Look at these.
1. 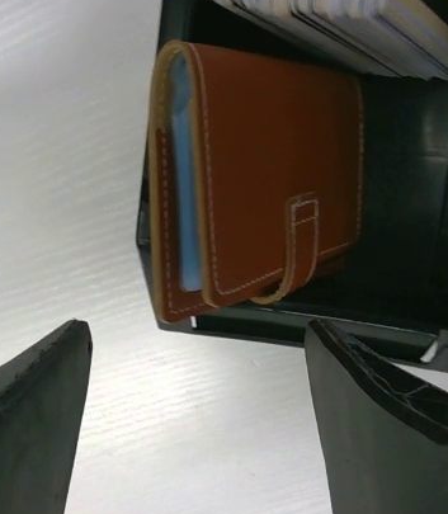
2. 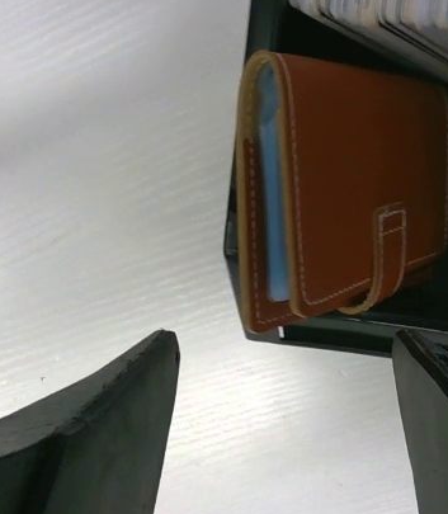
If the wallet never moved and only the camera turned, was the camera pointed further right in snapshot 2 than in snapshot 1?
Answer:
No.
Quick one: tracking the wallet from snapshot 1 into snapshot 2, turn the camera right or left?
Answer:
Right.
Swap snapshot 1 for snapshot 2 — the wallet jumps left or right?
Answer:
Right.
